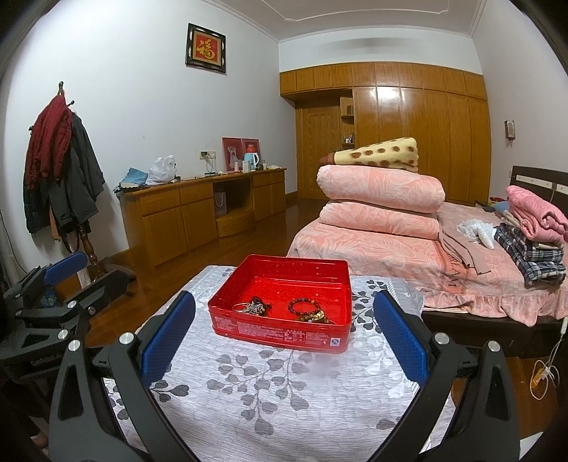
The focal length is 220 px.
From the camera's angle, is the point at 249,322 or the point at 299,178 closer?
the point at 249,322

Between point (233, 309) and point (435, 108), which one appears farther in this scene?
point (435, 108)

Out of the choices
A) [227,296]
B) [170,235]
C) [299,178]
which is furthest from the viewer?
[299,178]

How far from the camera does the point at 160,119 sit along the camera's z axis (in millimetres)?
1694

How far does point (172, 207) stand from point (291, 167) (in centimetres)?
287.2

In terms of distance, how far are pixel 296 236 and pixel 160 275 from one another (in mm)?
1207

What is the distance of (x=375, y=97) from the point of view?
2.674 m

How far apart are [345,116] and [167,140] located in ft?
9.166

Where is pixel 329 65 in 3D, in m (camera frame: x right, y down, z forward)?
(0.748, -2.796, 2.801)

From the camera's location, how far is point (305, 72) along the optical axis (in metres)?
3.027

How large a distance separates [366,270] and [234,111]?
2692mm

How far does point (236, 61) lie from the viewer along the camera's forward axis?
7.676 ft

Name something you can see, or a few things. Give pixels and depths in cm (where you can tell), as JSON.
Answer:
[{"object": "beaded bracelet", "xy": [304, 306]}, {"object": "red tin box", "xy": [284, 332], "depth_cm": 32.4}, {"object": "coat rack", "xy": [60, 160]}, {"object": "silver ring", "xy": [254, 306]}, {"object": "wooden dresser", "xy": [199, 213], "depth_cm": 183.7}, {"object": "grey leaf-print cloth", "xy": [270, 384], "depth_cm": 26.5}]

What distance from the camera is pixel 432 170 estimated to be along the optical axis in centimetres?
261.3

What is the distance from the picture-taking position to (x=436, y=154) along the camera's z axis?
250.5cm

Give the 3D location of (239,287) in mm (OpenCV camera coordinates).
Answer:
(-104, 124, 478)

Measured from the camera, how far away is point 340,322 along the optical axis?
1.292 ft

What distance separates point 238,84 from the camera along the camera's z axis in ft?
8.175
